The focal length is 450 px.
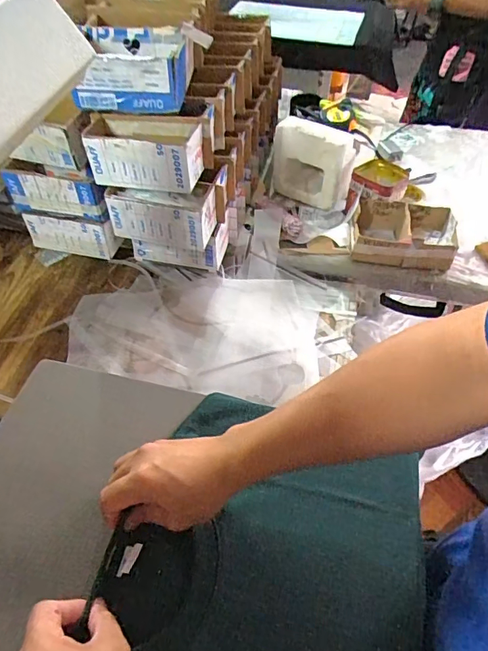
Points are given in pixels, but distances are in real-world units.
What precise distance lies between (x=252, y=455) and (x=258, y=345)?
34.7 centimetres

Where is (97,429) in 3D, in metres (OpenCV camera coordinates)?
(-0.163, 0.116, 0.497)

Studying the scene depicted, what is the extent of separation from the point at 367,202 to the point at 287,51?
0.702 m

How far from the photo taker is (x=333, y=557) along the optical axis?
1.382 ft

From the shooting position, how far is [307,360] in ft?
2.332

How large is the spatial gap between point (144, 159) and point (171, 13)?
28.6 centimetres

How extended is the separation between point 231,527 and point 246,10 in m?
1.464

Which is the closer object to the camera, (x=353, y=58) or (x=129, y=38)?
(x=129, y=38)

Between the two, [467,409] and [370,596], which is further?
[370,596]

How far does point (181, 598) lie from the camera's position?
392 millimetres

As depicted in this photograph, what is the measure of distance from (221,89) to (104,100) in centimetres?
18.6

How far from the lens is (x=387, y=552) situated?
42.1cm

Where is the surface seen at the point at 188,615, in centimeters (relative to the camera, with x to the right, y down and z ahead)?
(-4.8, 25.2, 38.7)

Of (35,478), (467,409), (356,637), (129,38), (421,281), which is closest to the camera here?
(467,409)

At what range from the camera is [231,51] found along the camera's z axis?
830mm

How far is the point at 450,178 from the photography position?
3.296ft

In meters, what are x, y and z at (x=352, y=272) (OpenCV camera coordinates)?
(0.197, -0.096, 0.811)

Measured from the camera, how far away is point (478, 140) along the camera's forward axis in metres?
1.094

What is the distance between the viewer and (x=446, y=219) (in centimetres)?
82.4

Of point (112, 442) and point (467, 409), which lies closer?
point (467, 409)

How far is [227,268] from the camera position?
0.823 m

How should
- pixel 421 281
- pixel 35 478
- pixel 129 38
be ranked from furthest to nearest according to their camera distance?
pixel 421 281 > pixel 129 38 > pixel 35 478

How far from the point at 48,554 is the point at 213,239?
49.9cm
